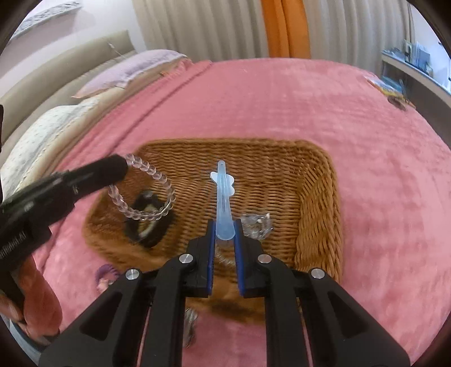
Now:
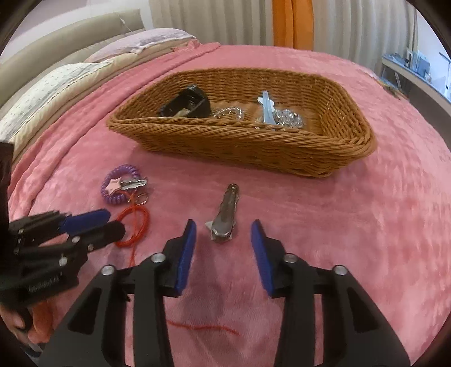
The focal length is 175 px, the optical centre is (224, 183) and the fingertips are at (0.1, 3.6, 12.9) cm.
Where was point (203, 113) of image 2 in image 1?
[160, 231]
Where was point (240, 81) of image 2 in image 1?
[209, 156]
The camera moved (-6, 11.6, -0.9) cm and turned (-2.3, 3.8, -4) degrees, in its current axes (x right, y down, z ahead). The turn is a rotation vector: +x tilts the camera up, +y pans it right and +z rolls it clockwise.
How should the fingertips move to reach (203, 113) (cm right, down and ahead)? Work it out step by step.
In image 1: (160, 231)
Lens distortion: small
Corrected for the turn = (160, 231) rotated by (2.3, -3.8, 4) degrees = (144, 220)
Shift in y = 220 - 113 = 107 px
Pixels from centre = 220 - 183 = 37 px
Depth = (focal length × move down - pixels from centre × move ahead) / shift = (175 × 11.6 - 37 × (-0.9)) / 107 = (2030 - (-33.3)) / 107 = 2063.3 / 107 = 19.3 cm
Right of the camera ≈ -2.5 cm
Down from the camera ≈ -8.2 cm
From the fingertips = (right, down, depth) - fingertips = (-2.5, -8.2, 19.3) - (0.1, 3.6, 12.9) = (-2.6, -11.8, 6.4) cm
If I closed now, would that point be between the fingertips? no
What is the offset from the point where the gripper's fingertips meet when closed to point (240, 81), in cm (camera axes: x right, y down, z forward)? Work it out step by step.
In image 1: (209, 156)
Lens distortion: too large to triangulate
Depth ≈ 24.5 cm
Right of the camera ≈ 2.6 cm
Down from the camera ≈ -16.5 cm
From the fingertips = (right, down, depth) - fingertips = (2.6, -16.5, 24.5) - (0.1, 3.6, 12.9) = (2.5, -20.1, 11.6) cm
If I closed now, would that point be between the fingertips? no
